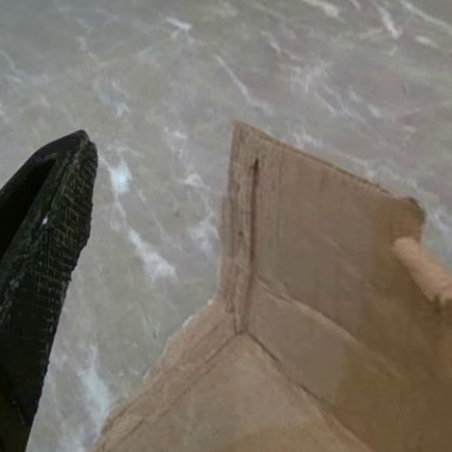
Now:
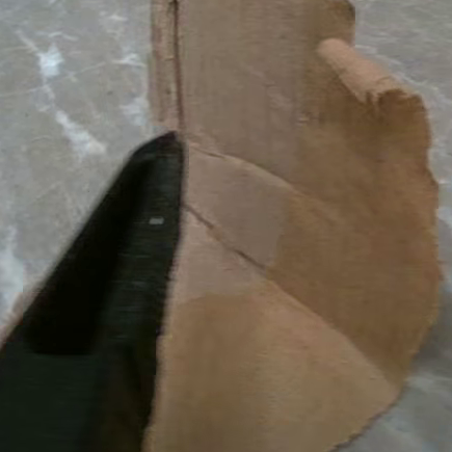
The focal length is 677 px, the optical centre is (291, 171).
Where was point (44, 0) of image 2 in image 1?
[111, 112]
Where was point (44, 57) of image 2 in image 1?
[114, 173]
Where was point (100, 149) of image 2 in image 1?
[170, 271]
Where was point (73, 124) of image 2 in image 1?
[144, 244]
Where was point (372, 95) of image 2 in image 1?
[440, 298]
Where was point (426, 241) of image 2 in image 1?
out of view
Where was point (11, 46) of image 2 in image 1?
hidden
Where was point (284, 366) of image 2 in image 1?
out of view
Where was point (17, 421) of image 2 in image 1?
on the gripper
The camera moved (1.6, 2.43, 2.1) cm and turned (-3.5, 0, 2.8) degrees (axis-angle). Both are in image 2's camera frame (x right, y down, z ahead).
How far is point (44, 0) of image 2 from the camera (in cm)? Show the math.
In image 1: (111, 112)
Lens distortion: small
Without the rotation = (111, 112) rotated by (3.5, 0, -2.8) degrees = (106, 79)
Parallax in y = 79 − 0 = 79 px
Pixels from centre = 79 − 171 = -92 px
Depth = (focal length × move down − pixels from centre × move ahead) / parallax = (677 × 2.43 − (-92) × 2.1) / 79 = (1645.11 − (-193.2)) / 79 = 1838.31 / 79 = 23.3 cm
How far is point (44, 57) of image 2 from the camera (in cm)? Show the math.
In image 1: (114, 173)
Lens distortion: small
Without the rotation = (114, 173) rotated by (3.5, 0, -2.8) degrees = (113, 140)
Parallax in y = 140 − 57 = 83 px
Pixels from centre = 140 − 171 = -31 px
Depth = (focal length × move down − pixels from centre × move ahead) / parallax = (677 × 2.43 − (-31) × 2.1) / 83 = (1645.11 − (-65.1)) / 83 = 1710.21 / 83 = 20.6 cm
